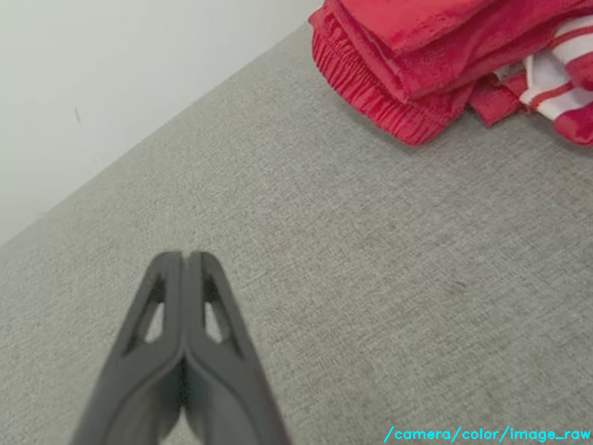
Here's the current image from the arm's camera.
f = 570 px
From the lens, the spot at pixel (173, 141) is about 0.358 metres away.
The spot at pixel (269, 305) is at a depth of 0.225 metres.
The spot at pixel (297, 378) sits 0.200 metres from the camera.
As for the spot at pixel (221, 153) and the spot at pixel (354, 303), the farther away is the spot at pixel (221, 153).
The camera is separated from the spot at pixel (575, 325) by 0.176 metres.
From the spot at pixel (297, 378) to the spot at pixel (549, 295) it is 0.081 metres.
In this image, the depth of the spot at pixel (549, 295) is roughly 0.184 metres.
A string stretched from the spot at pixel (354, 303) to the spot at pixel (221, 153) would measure 0.143 metres.
